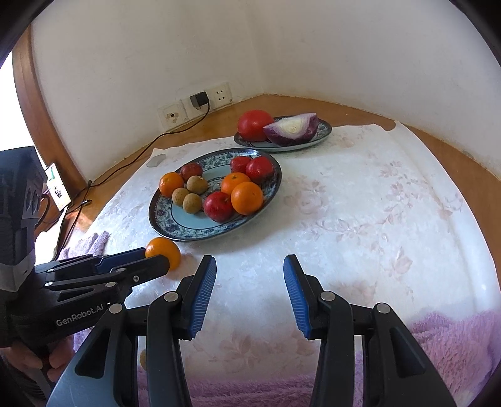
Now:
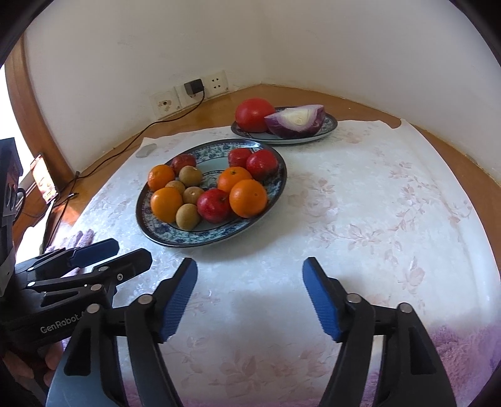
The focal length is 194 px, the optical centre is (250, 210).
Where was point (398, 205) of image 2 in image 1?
[386, 201]
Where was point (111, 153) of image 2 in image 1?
[122, 163]
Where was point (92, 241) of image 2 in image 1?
[107, 242]
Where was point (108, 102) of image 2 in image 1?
[118, 115]
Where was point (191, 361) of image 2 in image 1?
[194, 340]
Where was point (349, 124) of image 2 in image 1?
[344, 129]
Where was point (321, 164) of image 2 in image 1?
[315, 167]
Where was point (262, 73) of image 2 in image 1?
[264, 84]
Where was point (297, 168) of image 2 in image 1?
[292, 172]
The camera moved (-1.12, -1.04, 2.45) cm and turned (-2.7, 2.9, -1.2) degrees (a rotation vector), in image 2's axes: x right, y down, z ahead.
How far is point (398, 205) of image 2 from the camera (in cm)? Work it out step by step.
Match in image 1: (386, 201)
Lens distortion: too large to triangulate
Depth ≈ 15.5 cm
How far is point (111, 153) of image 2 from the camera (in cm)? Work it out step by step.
Match in image 1: (122, 163)
Lens distortion: too large to triangulate
Depth ≈ 43.9 cm
